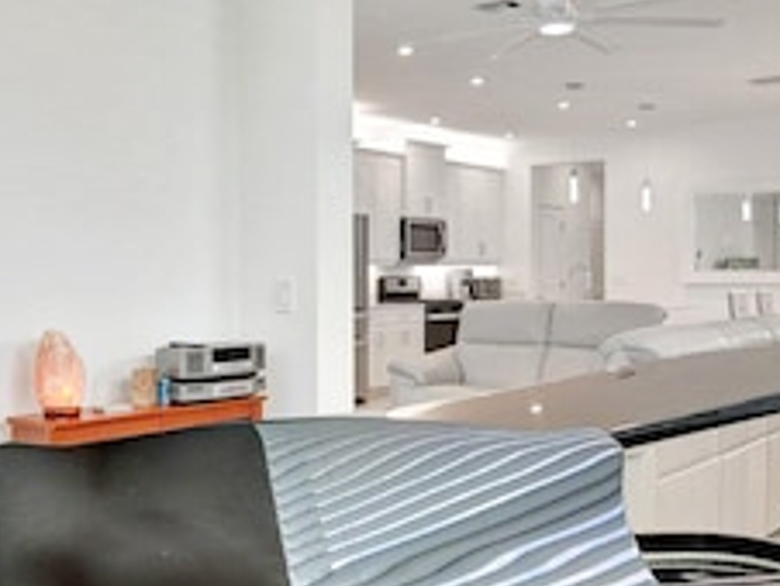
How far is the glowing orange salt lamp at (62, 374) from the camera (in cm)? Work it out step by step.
Endpoints: (59, 331), (59, 419)
True size ≈ 24.9 cm
Apparent size = 419 - 331 = 88 px
Focal length ≈ 970 px
Distance = focal length * true size / apparent size = 970 * 24.9 / 88 = 274.5 cm
